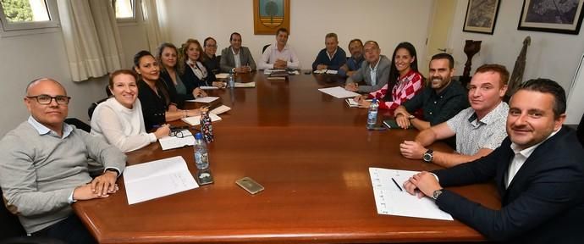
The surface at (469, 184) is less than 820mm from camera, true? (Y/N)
N
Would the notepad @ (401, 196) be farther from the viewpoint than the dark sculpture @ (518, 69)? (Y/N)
N
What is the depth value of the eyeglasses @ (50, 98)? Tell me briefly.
The distance from the camera to the eyeglasses @ (50, 98) is 131.4cm.
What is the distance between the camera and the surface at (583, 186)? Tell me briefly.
The distance between the lens and the surface at (583, 186) is 101.4cm.
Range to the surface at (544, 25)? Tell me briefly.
The estimated depth of the surface at (544, 25) from the camera is 285.3cm.
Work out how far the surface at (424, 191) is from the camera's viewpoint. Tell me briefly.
The camera sees the surface at (424, 191) at a depth of 122.2cm.
